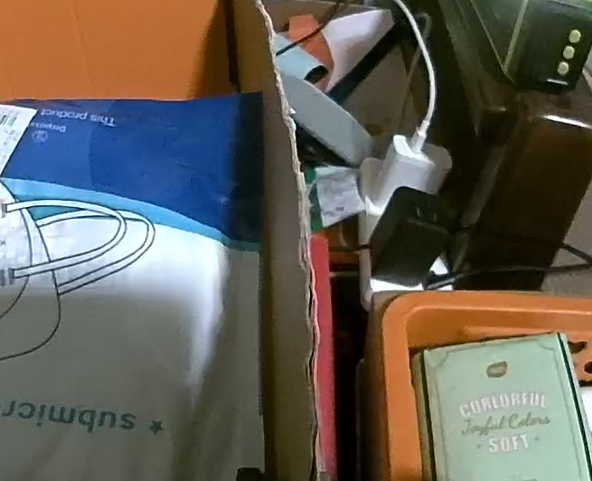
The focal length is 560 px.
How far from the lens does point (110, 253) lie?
0.468 feet

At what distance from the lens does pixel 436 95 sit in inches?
18.71

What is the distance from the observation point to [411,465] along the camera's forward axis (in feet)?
0.78

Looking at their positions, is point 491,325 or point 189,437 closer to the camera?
point 189,437

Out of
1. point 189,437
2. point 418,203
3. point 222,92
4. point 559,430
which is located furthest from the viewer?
point 418,203

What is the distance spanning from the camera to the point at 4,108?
0.16m

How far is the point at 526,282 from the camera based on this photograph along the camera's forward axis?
43.3cm

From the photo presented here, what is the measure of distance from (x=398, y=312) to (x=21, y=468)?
0.21 m

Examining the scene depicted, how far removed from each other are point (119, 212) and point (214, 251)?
29 millimetres

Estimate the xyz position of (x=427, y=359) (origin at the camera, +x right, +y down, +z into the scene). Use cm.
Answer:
(6.8, 6.0, 27.6)

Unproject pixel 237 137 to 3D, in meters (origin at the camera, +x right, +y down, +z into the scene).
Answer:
(-0.018, -0.033, 0.175)

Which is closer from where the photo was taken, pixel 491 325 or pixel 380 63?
pixel 491 325

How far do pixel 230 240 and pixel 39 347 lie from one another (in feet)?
0.20

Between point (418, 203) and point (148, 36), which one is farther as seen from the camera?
point (418, 203)

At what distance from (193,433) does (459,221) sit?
0.35 m

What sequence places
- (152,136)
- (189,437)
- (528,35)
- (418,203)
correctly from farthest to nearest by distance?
(418,203) > (528,35) > (152,136) > (189,437)

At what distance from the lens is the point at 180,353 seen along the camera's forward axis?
0.13 metres

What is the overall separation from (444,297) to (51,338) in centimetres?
21.8

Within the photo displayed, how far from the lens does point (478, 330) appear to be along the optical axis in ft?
0.96

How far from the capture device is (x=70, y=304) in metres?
0.13

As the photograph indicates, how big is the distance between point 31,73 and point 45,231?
0.493ft

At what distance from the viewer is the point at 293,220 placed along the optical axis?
0.389 feet

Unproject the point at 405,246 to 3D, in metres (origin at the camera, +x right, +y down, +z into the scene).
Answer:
(0.079, 0.003, 0.402)
